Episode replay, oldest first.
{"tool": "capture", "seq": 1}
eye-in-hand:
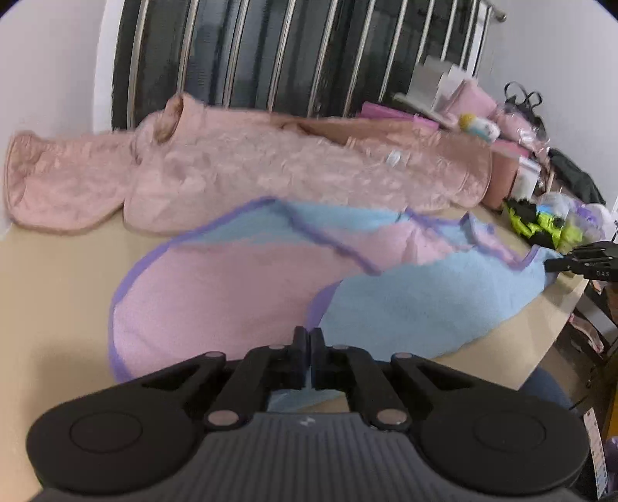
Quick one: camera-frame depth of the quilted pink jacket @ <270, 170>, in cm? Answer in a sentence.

As far as I can tell, the quilted pink jacket @ <270, 170> is 43.3 cm from the camera.

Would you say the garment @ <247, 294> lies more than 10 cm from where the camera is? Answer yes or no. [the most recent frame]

Yes

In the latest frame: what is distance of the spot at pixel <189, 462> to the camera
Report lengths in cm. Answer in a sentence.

The range from the camera to the spot at pixel <189, 462> is 4.2 cm.

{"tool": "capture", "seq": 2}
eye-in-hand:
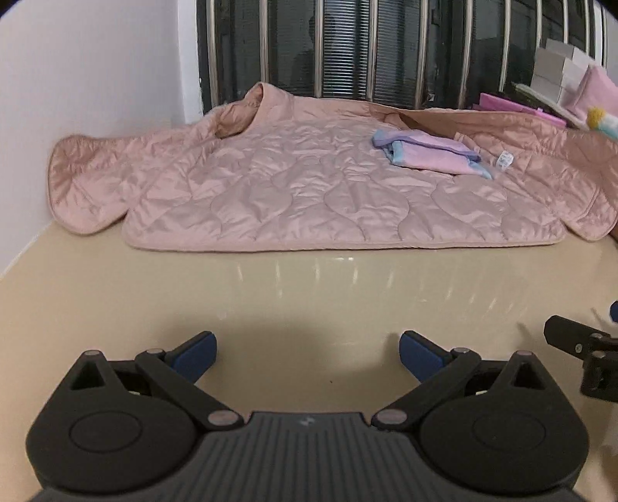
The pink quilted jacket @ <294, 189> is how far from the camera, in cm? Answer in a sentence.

Seen from the camera, the pink quilted jacket @ <294, 189> lies at a depth of 30.0 cm.

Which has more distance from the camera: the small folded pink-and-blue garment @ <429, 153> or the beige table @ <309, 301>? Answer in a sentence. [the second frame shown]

Between the beige table @ <309, 301> and the small folded pink-and-blue garment @ <429, 153>, the greater distance from the camera belongs to the small folded pink-and-blue garment.

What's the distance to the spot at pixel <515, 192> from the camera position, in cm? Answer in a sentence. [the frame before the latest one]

The spot at pixel <515, 192> sits 53.4 cm from the camera.

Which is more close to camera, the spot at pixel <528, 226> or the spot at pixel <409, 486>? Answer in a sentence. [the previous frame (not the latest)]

Measured from the camera, the closer of the spot at pixel <528, 226> and the spot at pixel <409, 486> is the spot at pixel <409, 486>.

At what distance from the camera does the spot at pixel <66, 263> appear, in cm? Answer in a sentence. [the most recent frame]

The z-distance from the camera to the spot at pixel <66, 263> is 22.0 cm.

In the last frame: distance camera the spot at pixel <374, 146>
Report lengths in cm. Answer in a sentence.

From the lens, the spot at pixel <374, 146> is about 44.5 cm away.

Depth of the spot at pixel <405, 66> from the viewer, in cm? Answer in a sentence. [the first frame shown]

The camera sees the spot at pixel <405, 66> at a depth of 83.7 cm.

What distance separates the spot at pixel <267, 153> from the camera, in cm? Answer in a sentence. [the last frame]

The photo places the spot at pixel <267, 153> at a depth of 39.6 cm.

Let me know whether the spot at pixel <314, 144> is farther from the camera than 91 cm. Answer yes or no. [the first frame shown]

No

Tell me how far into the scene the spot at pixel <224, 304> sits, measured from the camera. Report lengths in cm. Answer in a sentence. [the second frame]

The estimated depth of the spot at pixel <224, 304> from the camera is 18.5 cm.

